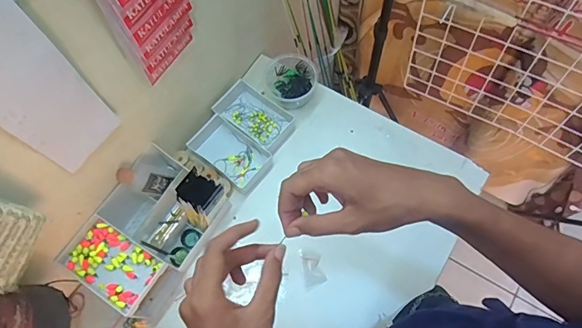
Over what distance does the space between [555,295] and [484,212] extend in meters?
0.095

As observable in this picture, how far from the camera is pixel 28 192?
52.1cm

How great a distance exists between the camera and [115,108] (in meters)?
0.573

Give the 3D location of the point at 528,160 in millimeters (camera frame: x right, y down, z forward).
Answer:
(667, -10, 1186)

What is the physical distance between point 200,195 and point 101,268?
18.0 cm

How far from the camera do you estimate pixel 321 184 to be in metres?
0.356

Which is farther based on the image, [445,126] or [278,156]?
[445,126]

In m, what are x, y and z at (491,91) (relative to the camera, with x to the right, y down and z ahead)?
(0.474, -0.173, 0.999)

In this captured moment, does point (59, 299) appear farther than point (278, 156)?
No

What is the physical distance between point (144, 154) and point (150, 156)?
0.48 inches

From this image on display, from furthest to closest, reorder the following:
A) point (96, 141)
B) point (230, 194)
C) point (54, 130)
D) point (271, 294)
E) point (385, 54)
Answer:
point (385, 54) → point (230, 194) → point (96, 141) → point (54, 130) → point (271, 294)

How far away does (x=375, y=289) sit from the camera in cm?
70.1

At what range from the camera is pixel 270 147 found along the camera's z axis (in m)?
0.772

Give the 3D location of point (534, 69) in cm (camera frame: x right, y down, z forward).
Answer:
(50.4, -19.4, 87.2)

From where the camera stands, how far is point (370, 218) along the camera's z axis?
1.148 ft

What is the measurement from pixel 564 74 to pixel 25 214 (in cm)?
94.4

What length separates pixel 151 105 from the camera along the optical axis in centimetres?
63.7

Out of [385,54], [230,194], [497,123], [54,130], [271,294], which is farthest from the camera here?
[385,54]

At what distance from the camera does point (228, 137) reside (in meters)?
0.791

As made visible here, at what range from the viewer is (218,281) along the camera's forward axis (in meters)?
0.335

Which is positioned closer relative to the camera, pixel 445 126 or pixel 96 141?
pixel 96 141

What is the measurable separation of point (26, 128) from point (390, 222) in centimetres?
38.6

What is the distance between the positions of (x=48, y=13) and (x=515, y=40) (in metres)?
0.871
